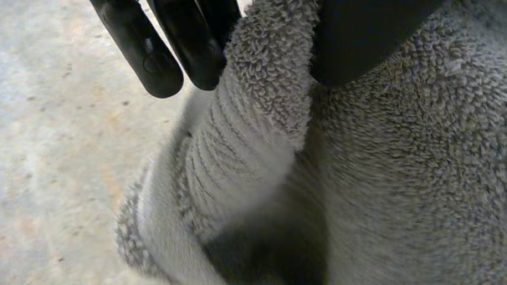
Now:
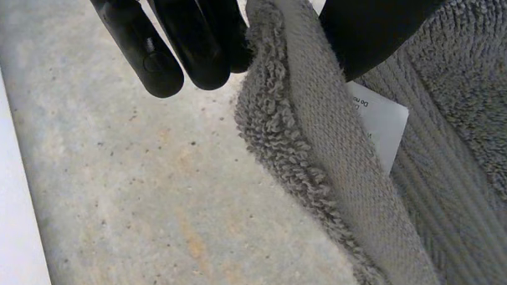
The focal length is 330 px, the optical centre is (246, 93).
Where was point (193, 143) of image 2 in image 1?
[126, 103]
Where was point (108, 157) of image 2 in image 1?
[38, 112]
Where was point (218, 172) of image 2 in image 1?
[147, 132]
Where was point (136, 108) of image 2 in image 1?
[71, 65]
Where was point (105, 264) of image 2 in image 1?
[28, 215]
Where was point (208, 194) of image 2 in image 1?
[135, 152]
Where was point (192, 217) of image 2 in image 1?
[117, 174]
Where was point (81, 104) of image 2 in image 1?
[14, 58]
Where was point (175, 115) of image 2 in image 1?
[110, 74]
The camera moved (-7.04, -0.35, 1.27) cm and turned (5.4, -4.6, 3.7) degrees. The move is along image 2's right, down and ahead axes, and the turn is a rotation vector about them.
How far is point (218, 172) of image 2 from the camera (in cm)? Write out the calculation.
In image 1: (147, 132)
Lens distortion: small
With the camera's turn undone = (147, 132) rotated by (-5.4, 4.6, -3.7) degrees = (178, 168)
Shift in x = 178 - 218 = -40 px
Pixels from centre = 178 - 246 = -68 px
Depth = (focal length * move right - pixels from centre * move ahead) / shift = (330 * (-7.04) - (-68) * 1.27) / (-40) = (-2323.2 - (-86.36)) / (-40) = -2236.84 / (-40) = 55.9 cm
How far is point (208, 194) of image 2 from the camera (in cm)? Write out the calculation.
In image 1: (135, 152)
Lens distortion: small
With the camera's turn undone = (135, 152) rotated by (-5.4, 4.6, -3.7) degrees = (167, 189)
Shift in x = 167 - 208 = -41 px
Pixels from centre = 167 - 246 = -79 px
Depth = (focal length * move right - pixels from centre * move ahead) / shift = (330 * (-7.04) - (-79) * 1.27) / (-41) = (-2323.2 - (-100.33)) / (-41) = -2222.87 / (-41) = 54.2 cm
